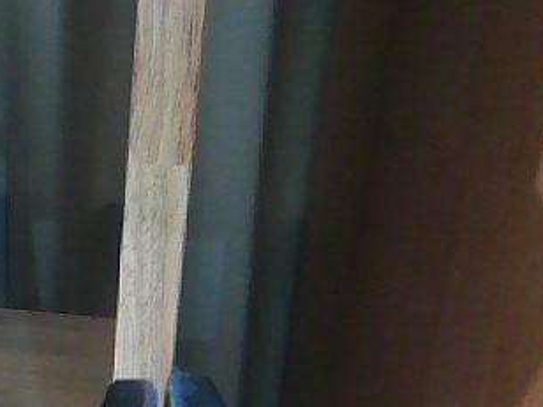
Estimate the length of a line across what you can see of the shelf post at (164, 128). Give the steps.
Real span ≈ 1.7 cm
Edge pixels: (130, 125), (195, 131)
Span in the image = √((195 - 130)² + (131 - 125)²) = 65 px
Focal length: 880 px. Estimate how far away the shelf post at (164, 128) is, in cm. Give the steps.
Distance from the camera = focal length · real span / span in the image = 880 · 1.7 / 65 = 23.0 cm
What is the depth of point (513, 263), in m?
0.38
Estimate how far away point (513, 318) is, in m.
0.38
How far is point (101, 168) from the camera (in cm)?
68.0
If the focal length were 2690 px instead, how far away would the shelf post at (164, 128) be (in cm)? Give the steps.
Distance from the camera = focal length · real span / span in the image = 2690 · 1.7 / 65 = 70.4 cm
